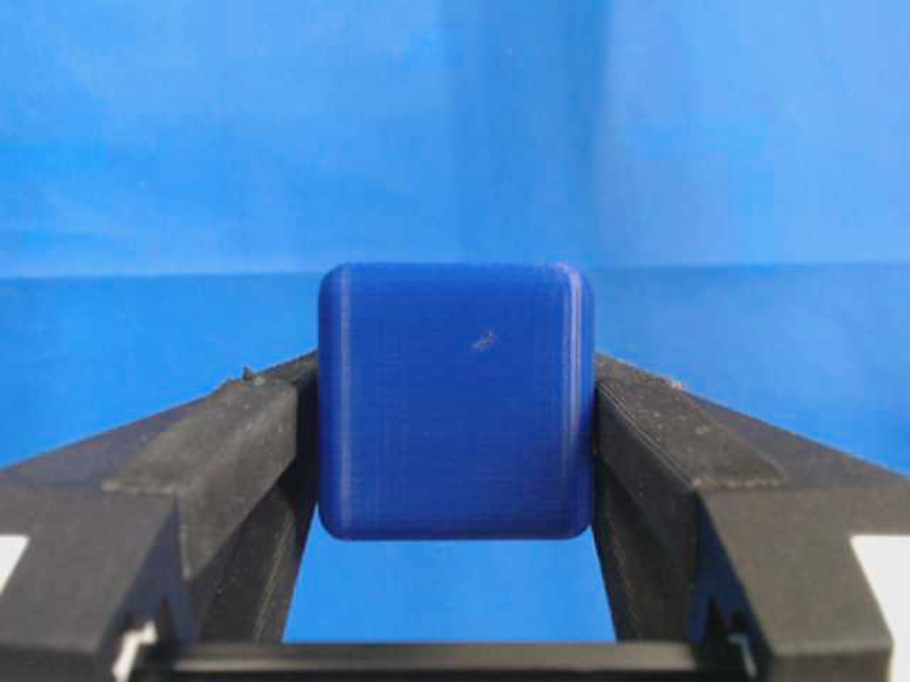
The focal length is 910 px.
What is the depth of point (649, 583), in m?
0.126
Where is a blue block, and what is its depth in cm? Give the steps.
Location: (455, 402)
Edges: (456, 264), (456, 539)
Span in pixels = 539 - 264 = 275 px
Actual span ≈ 4.1 cm
Depth = focal length * actual span / span in pixels = 910 * 4.1 / 275 = 13.6 cm
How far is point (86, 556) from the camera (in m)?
0.090
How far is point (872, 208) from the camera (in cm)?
39.8
